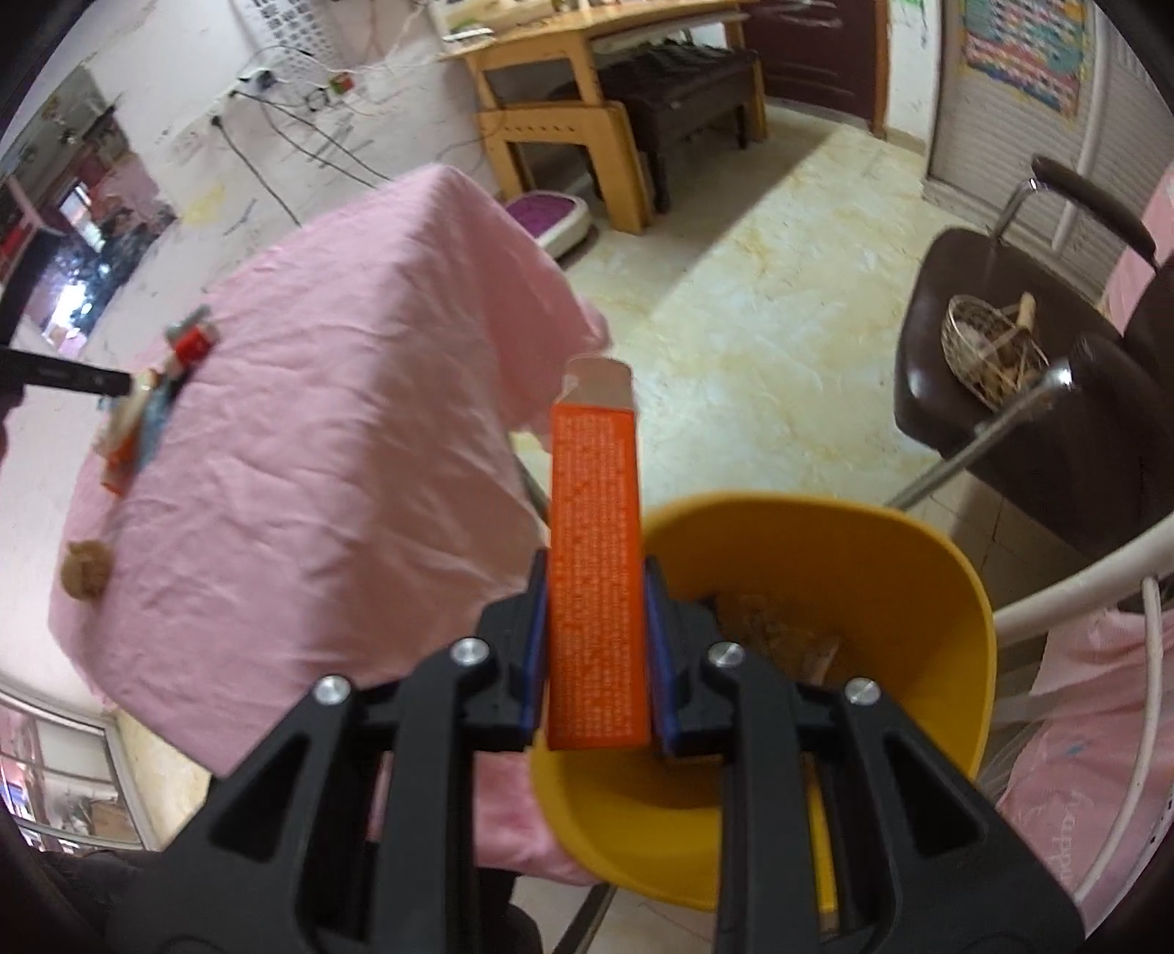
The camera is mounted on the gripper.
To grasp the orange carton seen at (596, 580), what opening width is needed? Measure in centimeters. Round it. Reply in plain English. From the image, the width of the orange carton seen at (596, 580) is estimated at 2 centimeters.
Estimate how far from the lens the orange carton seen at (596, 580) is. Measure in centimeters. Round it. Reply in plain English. The orange carton seen at (596, 580) lies at roughly 11 centimeters from the camera.
